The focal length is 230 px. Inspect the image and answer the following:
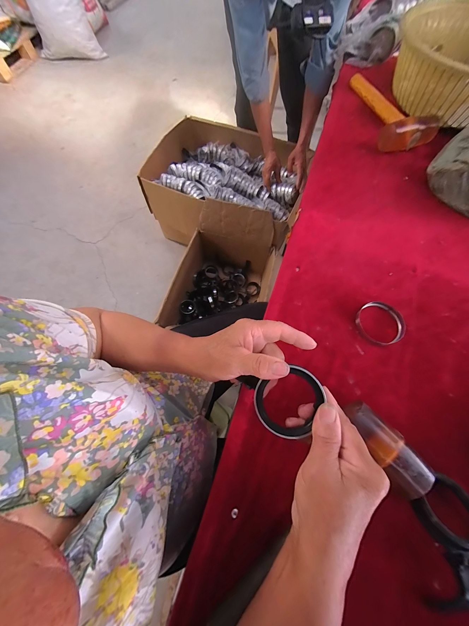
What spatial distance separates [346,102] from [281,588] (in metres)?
0.965

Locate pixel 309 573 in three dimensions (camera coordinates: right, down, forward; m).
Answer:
(0.057, 0.198, 0.171)

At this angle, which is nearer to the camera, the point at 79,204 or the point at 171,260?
the point at 171,260

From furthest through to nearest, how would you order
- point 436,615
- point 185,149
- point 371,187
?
point 185,149, point 371,187, point 436,615

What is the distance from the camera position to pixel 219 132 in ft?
3.781

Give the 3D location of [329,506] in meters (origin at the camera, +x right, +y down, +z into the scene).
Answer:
(0.073, 0.149, 0.174)

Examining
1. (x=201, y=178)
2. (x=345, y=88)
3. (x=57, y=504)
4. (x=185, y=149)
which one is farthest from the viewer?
(x=185, y=149)

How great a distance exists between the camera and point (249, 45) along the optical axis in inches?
29.82

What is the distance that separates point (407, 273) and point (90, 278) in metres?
1.425

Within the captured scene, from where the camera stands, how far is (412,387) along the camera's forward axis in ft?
1.108

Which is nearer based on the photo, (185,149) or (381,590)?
(381,590)

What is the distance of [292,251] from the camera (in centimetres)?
42.4

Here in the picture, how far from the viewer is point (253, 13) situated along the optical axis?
27.99 inches

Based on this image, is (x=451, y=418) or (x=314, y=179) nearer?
(x=451, y=418)

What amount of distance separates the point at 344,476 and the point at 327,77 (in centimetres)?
122.0

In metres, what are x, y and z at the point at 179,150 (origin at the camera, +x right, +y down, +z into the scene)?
(-0.294, -0.870, 1.207)

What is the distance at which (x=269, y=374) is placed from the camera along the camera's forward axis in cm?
23.1

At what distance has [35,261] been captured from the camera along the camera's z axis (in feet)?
4.465

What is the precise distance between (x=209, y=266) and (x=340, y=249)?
0.868m

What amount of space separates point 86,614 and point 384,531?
1.029 ft

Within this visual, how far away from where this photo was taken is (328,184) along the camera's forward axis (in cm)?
49.6

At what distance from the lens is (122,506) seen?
0.681 ft

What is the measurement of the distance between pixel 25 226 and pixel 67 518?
189.2 centimetres
